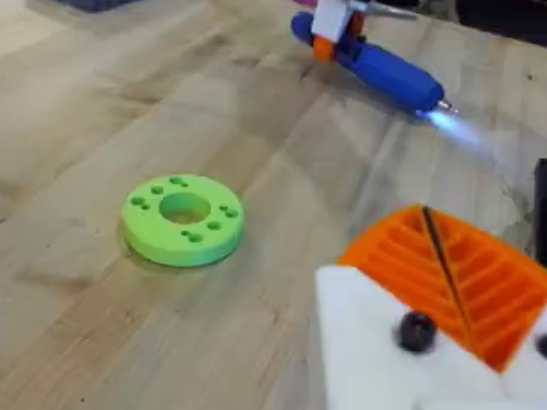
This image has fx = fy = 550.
the blue screwdriver located at (x=374, y=65) distance from lens	0.620 metres
range delta the spot at pixel (x=318, y=134) minus the spot at pixel (x=143, y=314)	0.206 metres
camera depth of the spot at pixel (x=177, y=41)	0.693 metres
the spot at pixel (x=353, y=171) vs the spot at pixel (x=97, y=364) closest	the spot at pixel (x=97, y=364)
the spot at pixel (x=276, y=128) z distance from camera	0.556 metres
